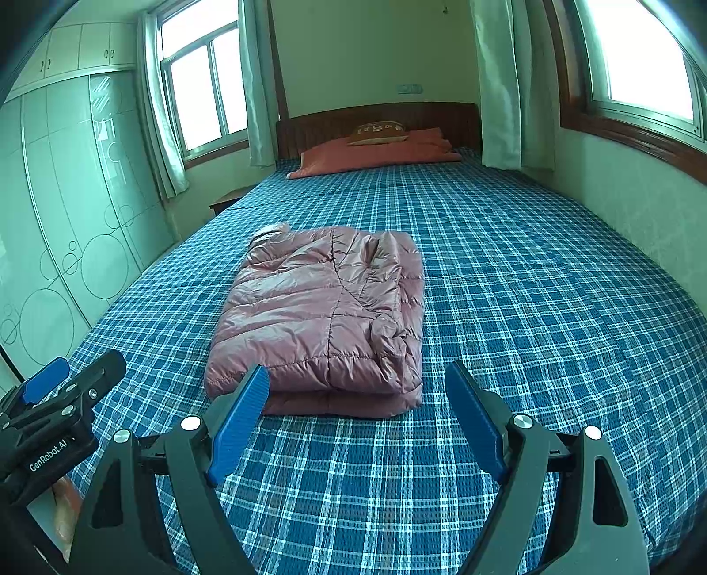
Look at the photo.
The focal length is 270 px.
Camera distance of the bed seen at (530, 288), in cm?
38.1 centimetres
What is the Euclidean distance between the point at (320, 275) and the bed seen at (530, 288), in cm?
33.2 centimetres
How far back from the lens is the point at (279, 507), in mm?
176 millimetres
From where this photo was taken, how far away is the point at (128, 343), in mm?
379 millimetres
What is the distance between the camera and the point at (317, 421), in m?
0.249 metres
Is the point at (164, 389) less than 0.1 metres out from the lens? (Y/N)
N
